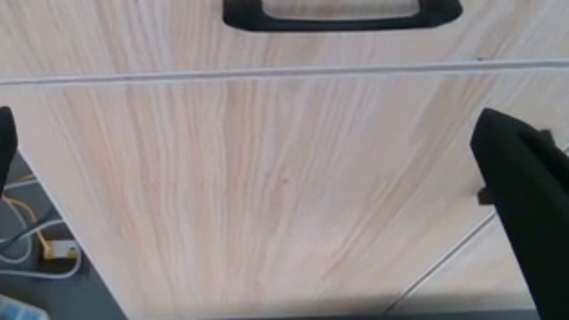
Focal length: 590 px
### How far back from the lens is the black handle located at (342, 24)?
Depth: 32.4 cm.

### How far is point (365, 277) from where the picture was taken?
That's 83.0 cm.

### What's the distance to point (553, 272) from the camera position?
That's 10.8 cm.

### Which has the larger depth value, point (497, 28) or point (553, 266)?
Point (497, 28) is farther.

### The black handle located at (342, 24) is how far from point (26, 239)?
approx 87.6 cm

### I wonder if point (4, 55) is further away from the camera than point (340, 112). (Y/N)
N

### How far does the camera sit from point (26, 239)?
Roughly 101.9 cm.

### In the actual world, point (365, 277) is how far from point (497, 28)?
I get 52.2 cm.

